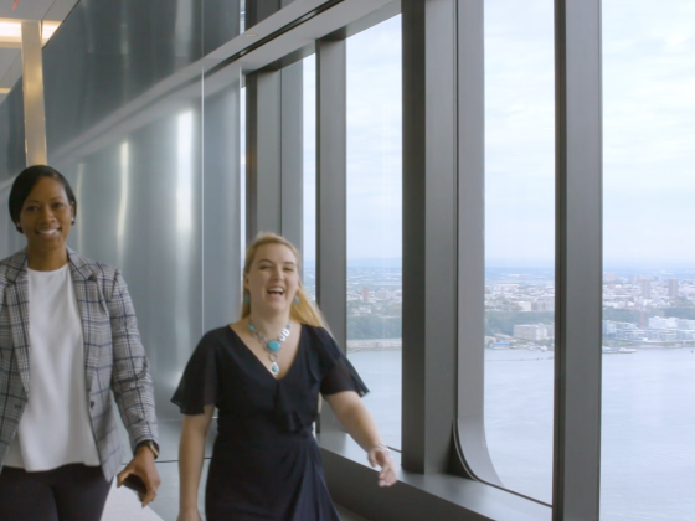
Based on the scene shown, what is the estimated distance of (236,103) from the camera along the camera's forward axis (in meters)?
7.24

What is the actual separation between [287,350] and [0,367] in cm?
76

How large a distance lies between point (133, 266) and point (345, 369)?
4.43m

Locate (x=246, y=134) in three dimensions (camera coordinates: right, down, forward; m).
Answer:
(-0.89, -1.10, 7.84)

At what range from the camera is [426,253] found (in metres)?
5.04

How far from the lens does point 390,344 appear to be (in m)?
6.22

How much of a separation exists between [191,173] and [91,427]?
473 centimetres

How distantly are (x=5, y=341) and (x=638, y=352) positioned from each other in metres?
2.77

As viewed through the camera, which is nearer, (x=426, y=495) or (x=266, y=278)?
(x=266, y=278)

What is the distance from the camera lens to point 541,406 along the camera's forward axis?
15.4ft

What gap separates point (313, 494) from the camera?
7.76ft

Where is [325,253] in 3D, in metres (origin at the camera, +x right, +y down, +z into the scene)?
(-0.16, -0.05, 6.64)

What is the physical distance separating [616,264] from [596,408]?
65cm

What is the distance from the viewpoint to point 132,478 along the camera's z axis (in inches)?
93.0

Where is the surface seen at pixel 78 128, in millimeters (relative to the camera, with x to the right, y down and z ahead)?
(-1995, -982, 6598)

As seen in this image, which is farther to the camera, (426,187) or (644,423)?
(426,187)

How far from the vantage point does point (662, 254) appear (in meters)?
3.89

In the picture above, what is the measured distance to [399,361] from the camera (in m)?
6.14

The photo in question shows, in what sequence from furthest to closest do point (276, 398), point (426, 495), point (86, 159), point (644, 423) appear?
point (86, 159) > point (426, 495) > point (644, 423) > point (276, 398)

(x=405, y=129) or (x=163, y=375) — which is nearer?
(x=405, y=129)

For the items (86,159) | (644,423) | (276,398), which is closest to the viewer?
(276,398)

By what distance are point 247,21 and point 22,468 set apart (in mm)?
4786

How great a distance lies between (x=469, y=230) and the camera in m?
5.20
